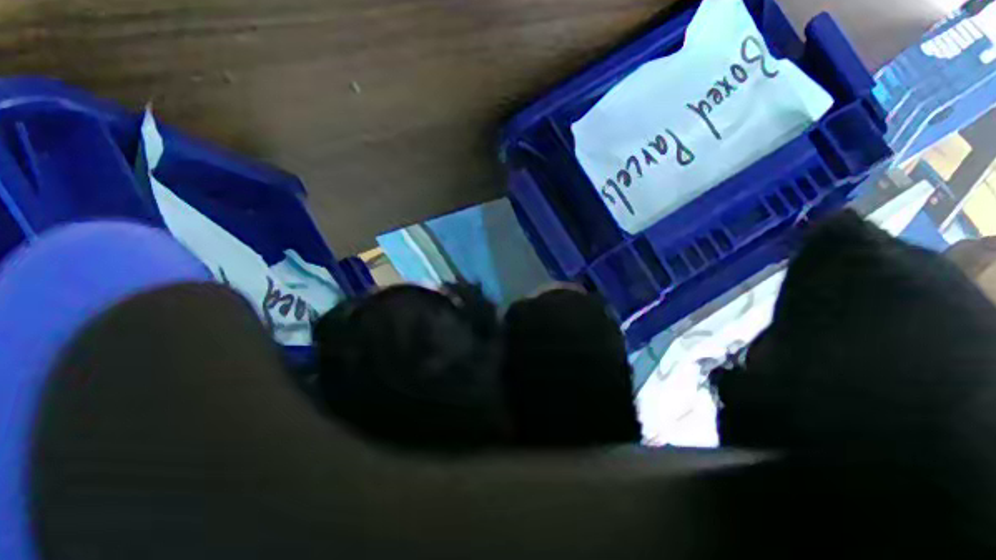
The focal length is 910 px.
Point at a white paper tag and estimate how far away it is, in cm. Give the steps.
Pixel: (719, 100)
Edge pixels: (601, 198), (767, 50)
Apparent size = sqrt((767 - 601)^2 + (198 - 50)^2) = 222 px
Actual size: about 12.2 cm
Distance = focal length * actual size / apparent size = 910 * 12.2 / 222 = 50.0 cm
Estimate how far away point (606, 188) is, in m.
0.519
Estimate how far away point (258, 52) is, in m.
0.350
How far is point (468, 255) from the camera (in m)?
0.740
